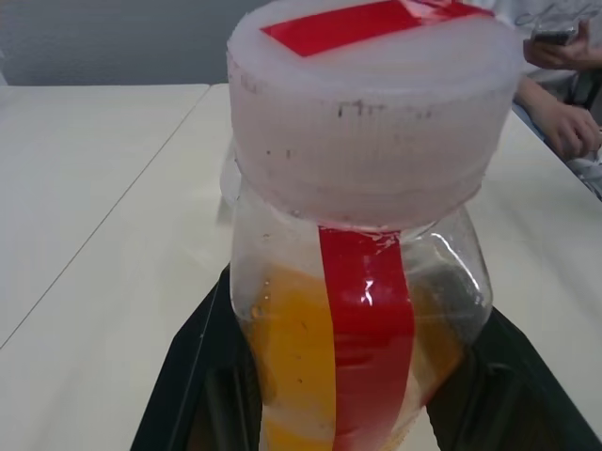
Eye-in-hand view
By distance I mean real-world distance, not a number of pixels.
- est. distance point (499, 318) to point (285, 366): 0.04m.
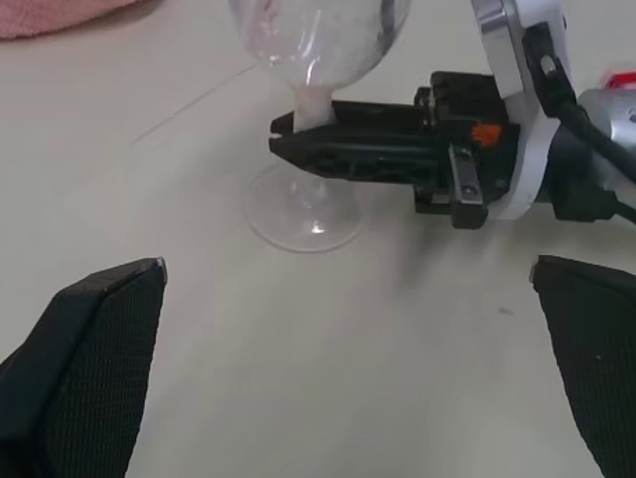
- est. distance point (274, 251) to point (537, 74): 0.14m.
